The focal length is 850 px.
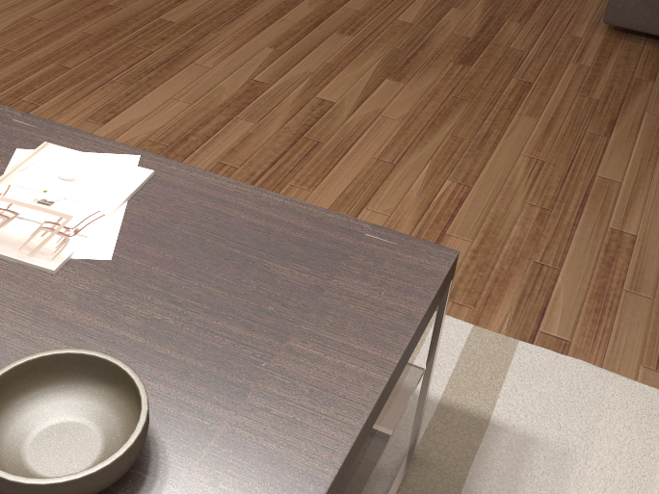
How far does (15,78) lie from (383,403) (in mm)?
2321

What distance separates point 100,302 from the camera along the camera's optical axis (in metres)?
1.32

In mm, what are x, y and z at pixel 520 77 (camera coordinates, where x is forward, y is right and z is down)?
(3399, 758, -672)

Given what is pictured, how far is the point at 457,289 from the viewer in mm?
2308

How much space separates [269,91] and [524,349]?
148cm

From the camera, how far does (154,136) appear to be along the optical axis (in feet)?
9.24

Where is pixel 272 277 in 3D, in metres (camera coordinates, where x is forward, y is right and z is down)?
(1.40, -0.09, 0.05)

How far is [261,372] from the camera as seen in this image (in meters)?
1.23

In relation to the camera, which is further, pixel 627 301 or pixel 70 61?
pixel 70 61

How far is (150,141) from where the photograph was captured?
2.79 m

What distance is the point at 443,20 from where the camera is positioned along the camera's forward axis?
12.5 feet

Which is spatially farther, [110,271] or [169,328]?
[110,271]

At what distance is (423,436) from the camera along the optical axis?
1877 mm

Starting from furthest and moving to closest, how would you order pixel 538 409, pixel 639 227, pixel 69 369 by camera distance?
pixel 639 227
pixel 538 409
pixel 69 369

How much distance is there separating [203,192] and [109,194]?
17cm

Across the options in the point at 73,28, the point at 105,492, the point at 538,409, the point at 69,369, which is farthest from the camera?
the point at 73,28

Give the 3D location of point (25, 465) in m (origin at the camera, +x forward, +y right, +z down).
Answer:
(1.06, -0.38, 0.27)

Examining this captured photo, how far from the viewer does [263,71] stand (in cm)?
326

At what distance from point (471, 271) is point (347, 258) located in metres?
0.99

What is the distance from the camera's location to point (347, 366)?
1.26 metres

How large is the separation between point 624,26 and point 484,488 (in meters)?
2.64

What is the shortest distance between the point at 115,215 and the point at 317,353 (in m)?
0.48

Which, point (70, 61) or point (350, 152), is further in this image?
point (70, 61)
